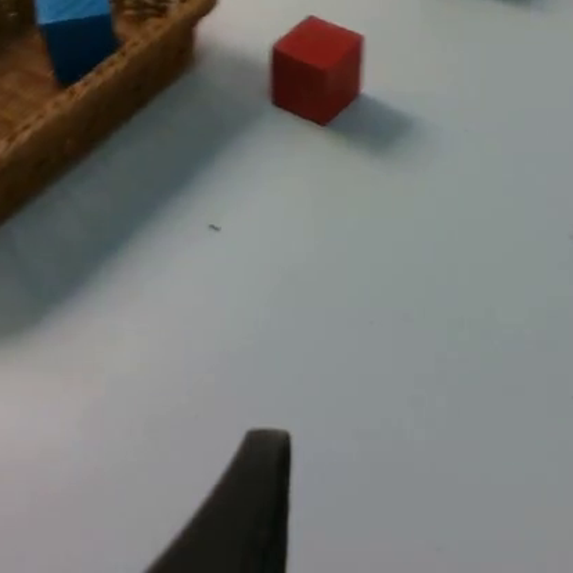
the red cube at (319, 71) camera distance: 585 mm
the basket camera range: 577 mm
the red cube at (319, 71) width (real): 71 mm
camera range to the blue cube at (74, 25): 597 mm
